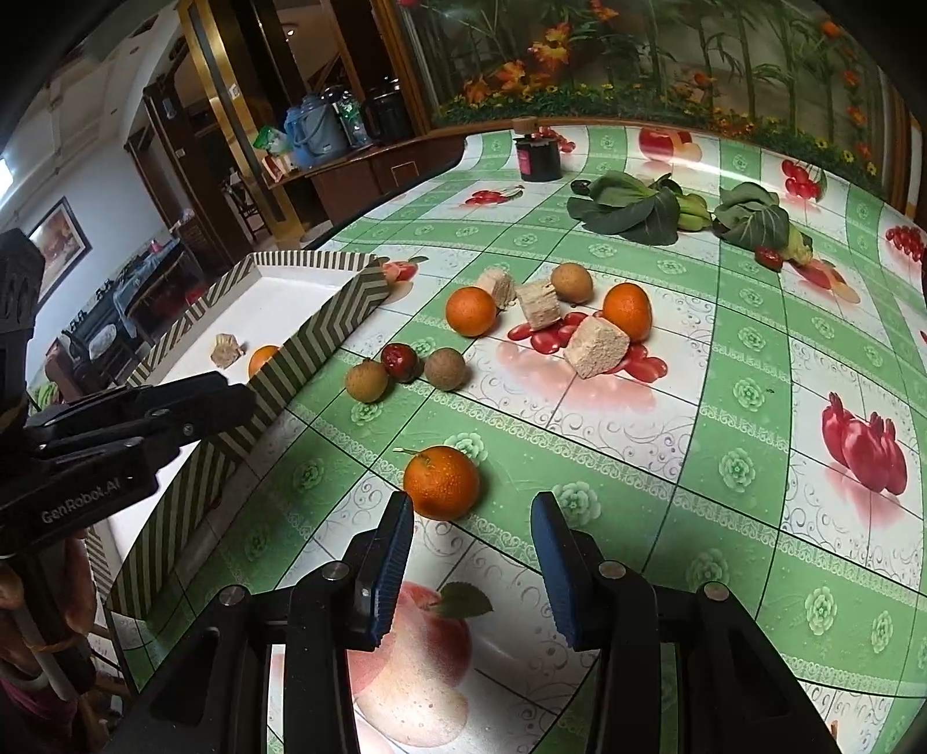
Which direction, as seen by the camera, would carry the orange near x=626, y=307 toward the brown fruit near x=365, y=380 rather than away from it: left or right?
left
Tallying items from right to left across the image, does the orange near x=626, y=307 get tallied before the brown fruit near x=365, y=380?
yes
